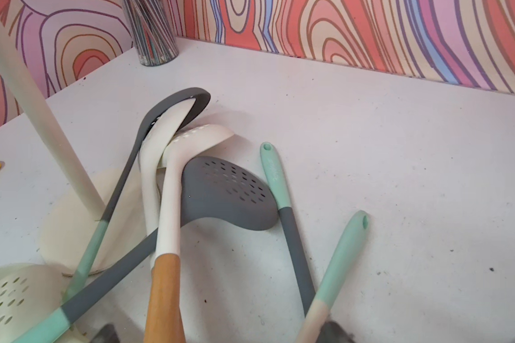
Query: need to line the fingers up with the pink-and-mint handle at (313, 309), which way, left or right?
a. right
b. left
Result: a. right
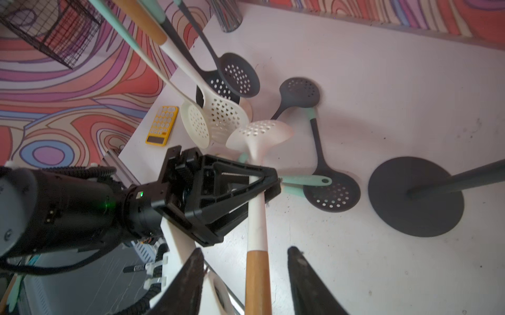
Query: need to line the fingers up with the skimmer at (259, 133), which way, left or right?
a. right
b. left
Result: a. right
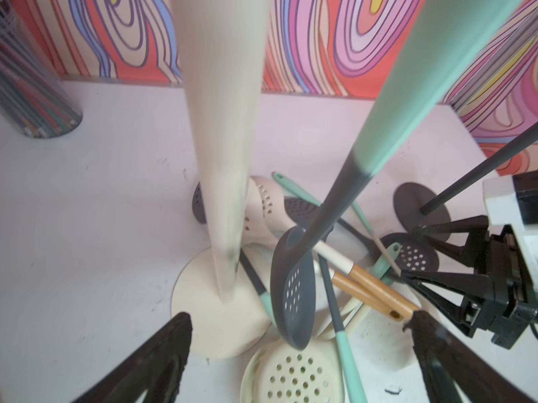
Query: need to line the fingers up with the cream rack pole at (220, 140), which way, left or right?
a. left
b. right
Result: a. left
